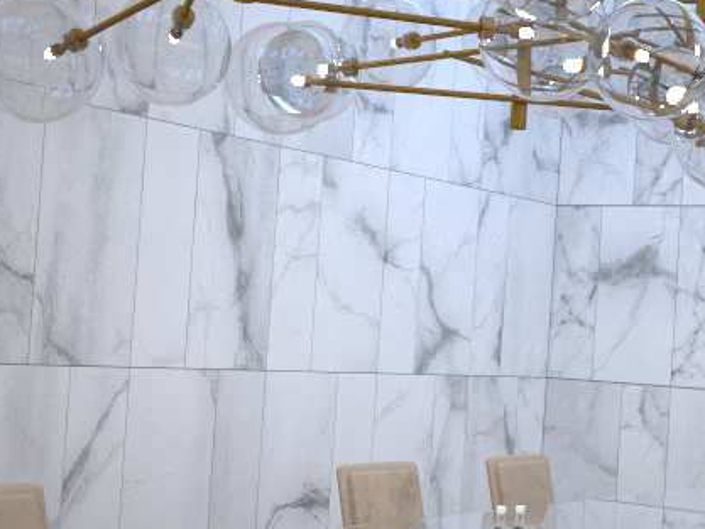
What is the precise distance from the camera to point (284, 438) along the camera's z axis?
8.54m

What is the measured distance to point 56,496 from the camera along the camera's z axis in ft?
23.9

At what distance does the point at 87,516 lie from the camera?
7.44 m

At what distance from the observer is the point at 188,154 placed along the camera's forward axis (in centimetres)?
792

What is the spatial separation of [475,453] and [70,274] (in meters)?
3.68

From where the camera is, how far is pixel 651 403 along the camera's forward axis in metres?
10.2

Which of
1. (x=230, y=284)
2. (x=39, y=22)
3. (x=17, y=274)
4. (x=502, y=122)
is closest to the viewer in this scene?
(x=39, y=22)

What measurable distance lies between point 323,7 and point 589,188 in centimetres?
769

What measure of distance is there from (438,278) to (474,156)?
892 mm

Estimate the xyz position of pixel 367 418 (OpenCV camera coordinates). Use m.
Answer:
(0.09, 0.93, 9.12)

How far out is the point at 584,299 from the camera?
10.6 metres

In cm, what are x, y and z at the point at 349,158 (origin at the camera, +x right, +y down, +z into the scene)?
(-1, -63, 894)

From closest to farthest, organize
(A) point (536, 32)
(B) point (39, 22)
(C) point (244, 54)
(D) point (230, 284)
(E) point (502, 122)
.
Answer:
(A) point (536, 32), (B) point (39, 22), (C) point (244, 54), (D) point (230, 284), (E) point (502, 122)

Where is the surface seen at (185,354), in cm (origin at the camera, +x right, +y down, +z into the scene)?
(-86, 47, 793)

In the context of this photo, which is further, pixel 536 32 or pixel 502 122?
pixel 502 122

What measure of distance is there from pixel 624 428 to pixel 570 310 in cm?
95

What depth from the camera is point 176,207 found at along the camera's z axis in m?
7.86

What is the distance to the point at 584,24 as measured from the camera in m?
3.10

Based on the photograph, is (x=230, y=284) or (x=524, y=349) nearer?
(x=230, y=284)

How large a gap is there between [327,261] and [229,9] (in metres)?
1.57

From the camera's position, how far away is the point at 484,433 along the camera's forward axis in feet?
33.2

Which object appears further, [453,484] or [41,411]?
[453,484]

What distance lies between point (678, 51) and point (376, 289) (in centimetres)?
599
